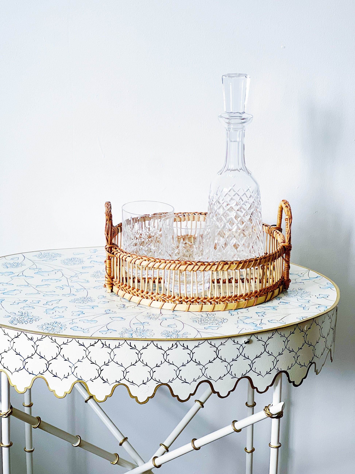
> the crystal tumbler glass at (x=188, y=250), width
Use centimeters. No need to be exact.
8
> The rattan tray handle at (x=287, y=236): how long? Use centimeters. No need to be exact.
13
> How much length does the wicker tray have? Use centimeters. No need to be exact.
26
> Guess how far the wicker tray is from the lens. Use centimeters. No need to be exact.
99
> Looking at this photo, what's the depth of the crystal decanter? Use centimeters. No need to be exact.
108
